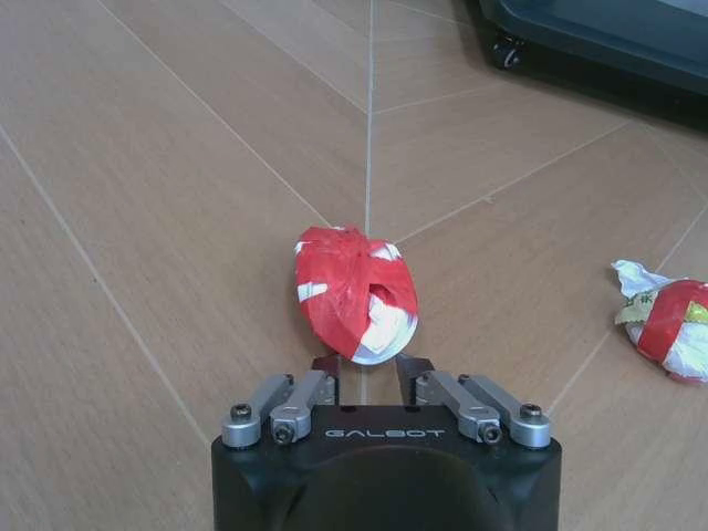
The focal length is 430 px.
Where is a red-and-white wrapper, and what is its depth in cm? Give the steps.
Pixel: (352, 277)
Endpoints: (298, 295), (415, 295)
Size in pixels = 415 - 298 = 117 px
Actual size ≈ 6.0 cm
Depth = focal length × actual size / size in pixels = 430 × 6.0 / 117 = 22.1 cm
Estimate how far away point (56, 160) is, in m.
0.265
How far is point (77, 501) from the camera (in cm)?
15.6
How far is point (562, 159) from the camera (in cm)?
43.8
